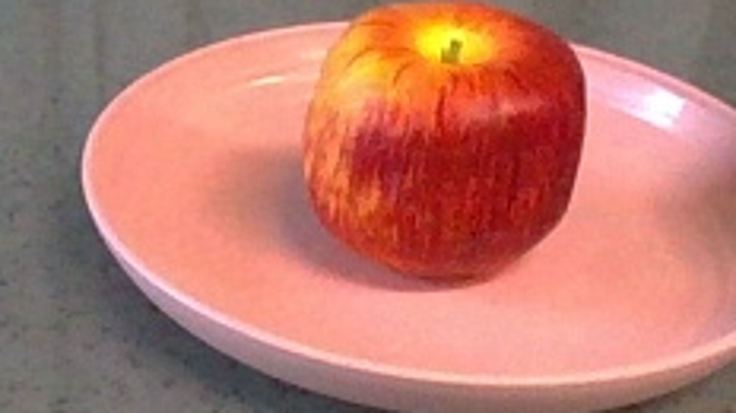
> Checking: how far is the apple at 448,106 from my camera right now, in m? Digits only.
0.294
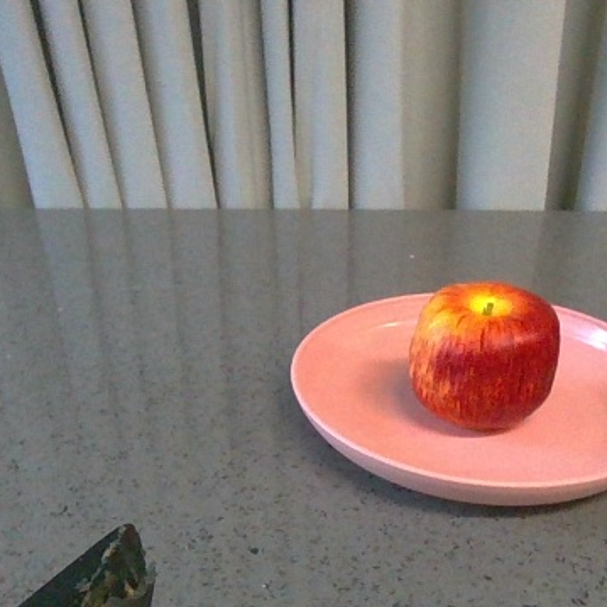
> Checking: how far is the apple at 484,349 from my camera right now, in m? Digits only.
0.294
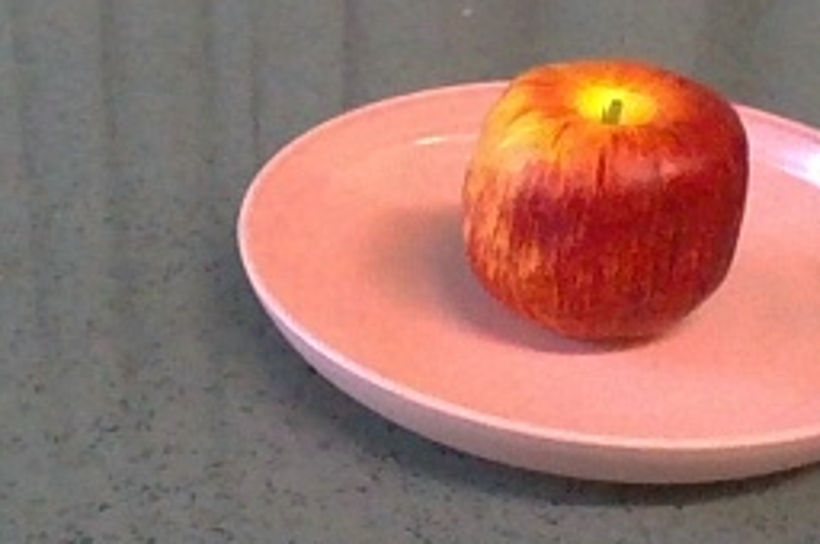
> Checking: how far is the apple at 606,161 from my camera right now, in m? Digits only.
0.295
